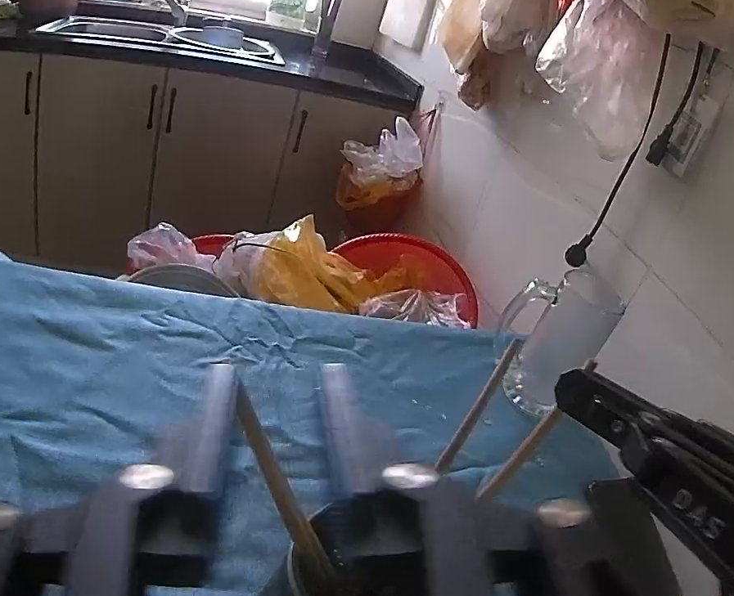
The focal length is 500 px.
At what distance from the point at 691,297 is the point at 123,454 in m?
0.658

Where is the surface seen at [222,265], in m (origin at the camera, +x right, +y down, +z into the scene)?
(-0.254, -0.057, 0.861)

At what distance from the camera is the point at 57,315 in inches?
16.36

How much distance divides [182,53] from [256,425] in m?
1.256

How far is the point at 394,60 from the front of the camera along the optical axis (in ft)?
5.142

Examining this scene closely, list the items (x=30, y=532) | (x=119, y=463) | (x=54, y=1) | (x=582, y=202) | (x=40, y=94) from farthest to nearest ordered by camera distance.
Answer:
(x=54, y=1) > (x=40, y=94) > (x=582, y=202) > (x=119, y=463) > (x=30, y=532)

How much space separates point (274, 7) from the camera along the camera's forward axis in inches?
64.38

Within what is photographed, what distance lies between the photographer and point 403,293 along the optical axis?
3.177ft

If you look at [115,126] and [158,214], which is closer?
[115,126]

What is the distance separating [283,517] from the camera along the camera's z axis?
0.689 feet

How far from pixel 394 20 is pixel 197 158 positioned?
796 millimetres

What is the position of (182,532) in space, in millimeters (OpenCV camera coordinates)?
(-30, 41, 76)

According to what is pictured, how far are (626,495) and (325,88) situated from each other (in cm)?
121.5

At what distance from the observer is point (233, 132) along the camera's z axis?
1316 millimetres

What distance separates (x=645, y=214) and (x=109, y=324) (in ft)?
2.287

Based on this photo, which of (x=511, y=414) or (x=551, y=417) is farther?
(x=511, y=414)

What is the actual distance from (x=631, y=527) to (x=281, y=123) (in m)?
1.268

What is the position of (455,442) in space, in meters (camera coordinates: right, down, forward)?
(0.050, 0.079, 0.267)

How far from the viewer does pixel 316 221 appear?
5.095ft

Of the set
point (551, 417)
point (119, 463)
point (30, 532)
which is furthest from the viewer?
point (119, 463)

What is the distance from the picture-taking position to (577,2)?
0.580 metres

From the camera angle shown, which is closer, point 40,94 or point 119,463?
point 119,463

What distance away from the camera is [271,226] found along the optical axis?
1532 mm
